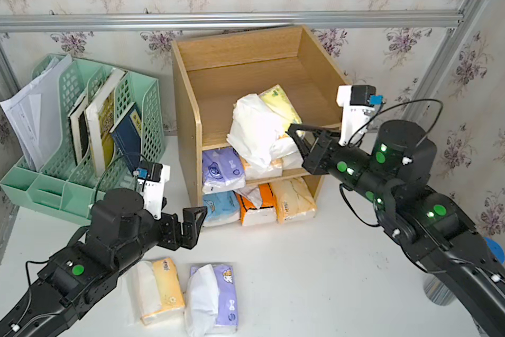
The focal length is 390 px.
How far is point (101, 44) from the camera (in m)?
1.04
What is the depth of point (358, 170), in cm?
56.5
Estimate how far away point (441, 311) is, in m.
0.88
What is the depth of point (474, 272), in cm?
44.5
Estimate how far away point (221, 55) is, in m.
0.91
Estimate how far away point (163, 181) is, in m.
0.63
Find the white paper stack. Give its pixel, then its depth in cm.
(35, 113), 93.1 cm
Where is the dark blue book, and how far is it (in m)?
(127, 133), 1.030 m
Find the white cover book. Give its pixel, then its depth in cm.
(79, 117), 97.4 cm
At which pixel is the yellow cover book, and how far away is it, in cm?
(100, 113), 91.8 cm
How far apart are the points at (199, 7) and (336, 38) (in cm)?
38.0
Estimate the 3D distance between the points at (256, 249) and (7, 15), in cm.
85.1
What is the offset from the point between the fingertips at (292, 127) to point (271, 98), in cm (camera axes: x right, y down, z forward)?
-3.1, -5.6, 3.2
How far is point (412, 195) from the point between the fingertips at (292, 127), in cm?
22.6
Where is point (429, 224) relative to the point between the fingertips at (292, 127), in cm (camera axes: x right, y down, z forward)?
12.5, 14.1, -19.1
